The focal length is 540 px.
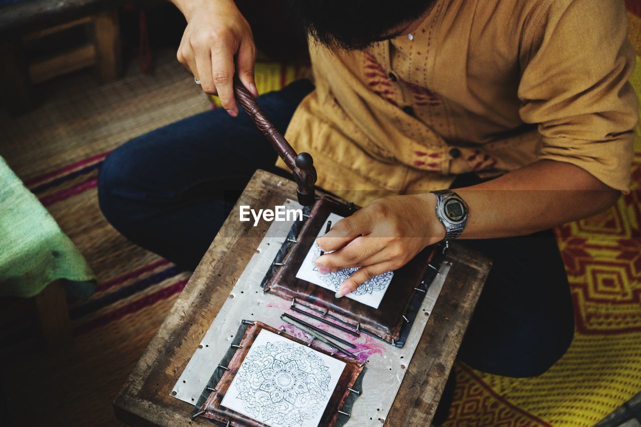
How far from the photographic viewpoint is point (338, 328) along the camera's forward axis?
89 cm

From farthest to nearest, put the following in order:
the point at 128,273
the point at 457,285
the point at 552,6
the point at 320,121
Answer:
the point at 128,273, the point at 320,121, the point at 457,285, the point at 552,6

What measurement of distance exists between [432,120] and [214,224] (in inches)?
20.1

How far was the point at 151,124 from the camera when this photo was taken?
175 centimetres

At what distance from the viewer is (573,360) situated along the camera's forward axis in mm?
1294

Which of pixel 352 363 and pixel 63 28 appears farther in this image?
pixel 63 28

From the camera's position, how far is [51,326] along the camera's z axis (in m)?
1.26

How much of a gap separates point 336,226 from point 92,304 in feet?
2.90

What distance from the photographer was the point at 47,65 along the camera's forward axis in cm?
168

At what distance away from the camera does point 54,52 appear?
1768 mm

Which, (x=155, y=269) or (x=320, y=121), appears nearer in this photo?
(x=320, y=121)

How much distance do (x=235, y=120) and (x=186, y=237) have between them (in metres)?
0.28

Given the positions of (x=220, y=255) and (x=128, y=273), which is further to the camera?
(x=128, y=273)

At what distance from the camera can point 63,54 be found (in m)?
1.69

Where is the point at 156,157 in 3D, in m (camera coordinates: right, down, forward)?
(-0.36, -0.12, 1.17)

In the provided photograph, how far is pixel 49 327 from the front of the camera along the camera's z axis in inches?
49.4

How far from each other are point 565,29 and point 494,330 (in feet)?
1.95

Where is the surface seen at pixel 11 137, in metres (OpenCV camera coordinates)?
(-0.97, -0.24, 1.69)

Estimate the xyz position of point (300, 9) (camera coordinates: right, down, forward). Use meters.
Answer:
(-0.03, -0.26, 0.69)

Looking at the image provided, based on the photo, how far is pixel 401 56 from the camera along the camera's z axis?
0.99 m

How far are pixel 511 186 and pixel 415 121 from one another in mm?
248

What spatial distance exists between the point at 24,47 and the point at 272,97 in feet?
3.03

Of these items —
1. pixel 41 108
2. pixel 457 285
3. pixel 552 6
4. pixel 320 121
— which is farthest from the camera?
pixel 41 108
